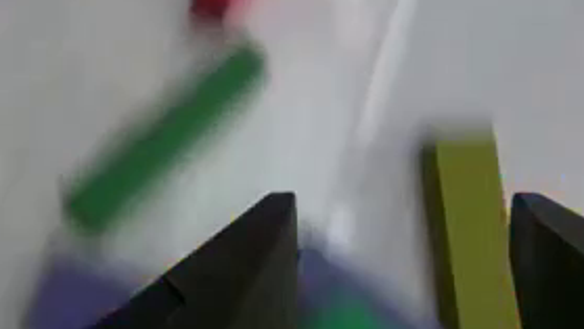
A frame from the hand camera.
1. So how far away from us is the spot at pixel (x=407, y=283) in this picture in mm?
237 mm
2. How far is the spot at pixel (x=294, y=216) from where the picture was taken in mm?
98 mm
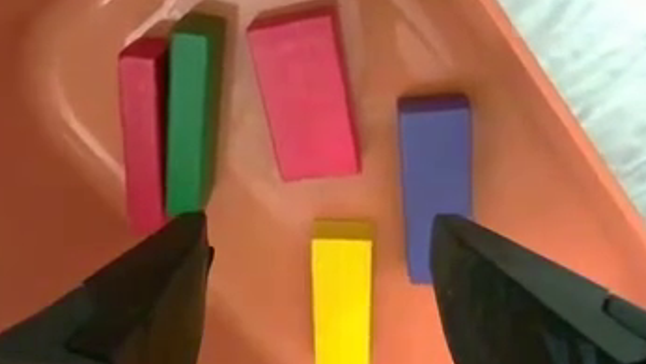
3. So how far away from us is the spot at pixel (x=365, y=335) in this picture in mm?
271 mm
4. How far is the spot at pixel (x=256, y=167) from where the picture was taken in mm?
247 mm
